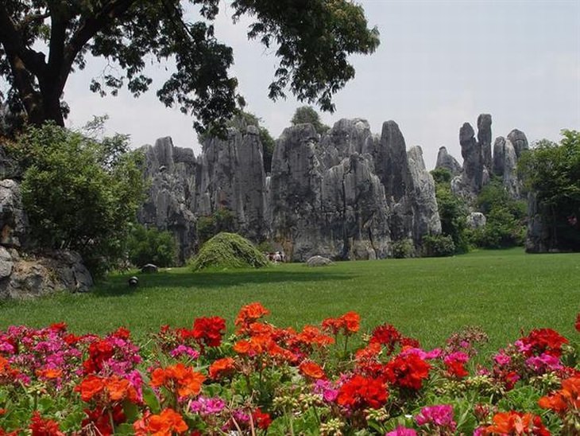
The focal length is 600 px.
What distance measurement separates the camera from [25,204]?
1259 centimetres

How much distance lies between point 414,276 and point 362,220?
35.4 m

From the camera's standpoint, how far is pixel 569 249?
48062 millimetres

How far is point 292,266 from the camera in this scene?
1272 inches

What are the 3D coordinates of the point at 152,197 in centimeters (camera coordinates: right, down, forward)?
(-1131, -167, 4950)

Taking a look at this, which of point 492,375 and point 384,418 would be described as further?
point 492,375

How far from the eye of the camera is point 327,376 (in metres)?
3.35

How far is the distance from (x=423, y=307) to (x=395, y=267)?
1452 centimetres

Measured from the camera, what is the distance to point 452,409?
2.07 meters

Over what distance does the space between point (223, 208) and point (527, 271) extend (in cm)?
4068

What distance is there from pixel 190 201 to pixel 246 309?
56.6 m

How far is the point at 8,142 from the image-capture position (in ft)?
44.8

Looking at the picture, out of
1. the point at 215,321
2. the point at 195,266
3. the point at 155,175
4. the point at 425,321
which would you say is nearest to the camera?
the point at 215,321

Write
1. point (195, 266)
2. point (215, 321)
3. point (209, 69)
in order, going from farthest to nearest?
point (195, 266), point (209, 69), point (215, 321)

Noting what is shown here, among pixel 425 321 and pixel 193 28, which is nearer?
pixel 425 321

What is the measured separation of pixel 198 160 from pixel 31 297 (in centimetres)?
5037

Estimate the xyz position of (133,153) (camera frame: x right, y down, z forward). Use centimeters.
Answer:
(-389, -160, 1485)

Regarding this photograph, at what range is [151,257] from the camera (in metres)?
34.0

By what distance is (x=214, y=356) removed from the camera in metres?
3.94

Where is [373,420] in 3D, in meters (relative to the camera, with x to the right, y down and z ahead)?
(0.31, 0.75, 2.22)

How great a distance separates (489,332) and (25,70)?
16041mm

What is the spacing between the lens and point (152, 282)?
1598 centimetres

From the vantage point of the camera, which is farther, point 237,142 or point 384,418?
point 237,142
